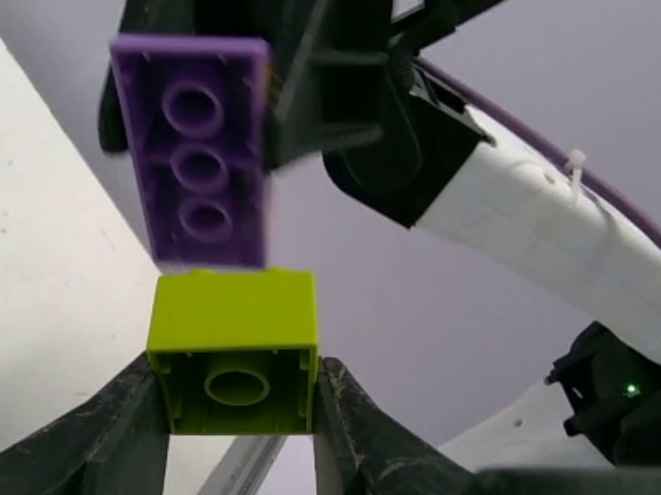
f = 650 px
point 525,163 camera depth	33 centimeters
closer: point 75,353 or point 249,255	point 249,255
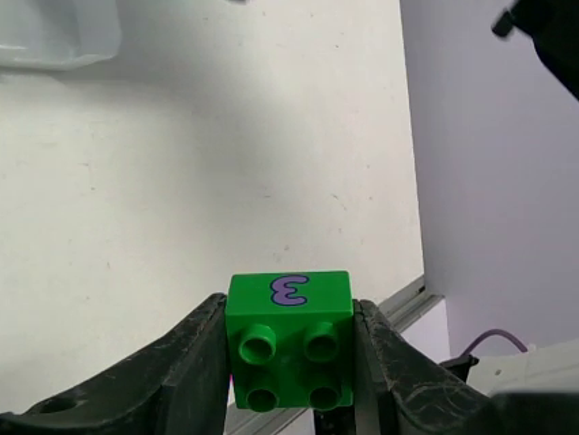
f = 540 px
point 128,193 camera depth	35 centimeters
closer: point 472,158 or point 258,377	point 258,377
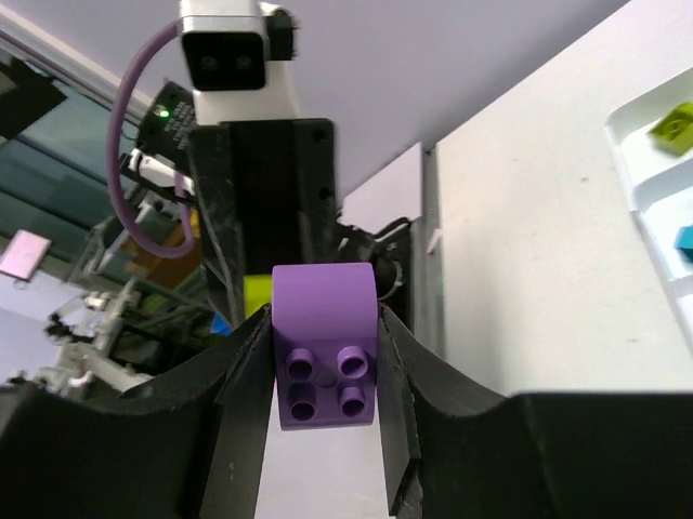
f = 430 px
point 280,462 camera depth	69 centimeters
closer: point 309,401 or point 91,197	point 309,401
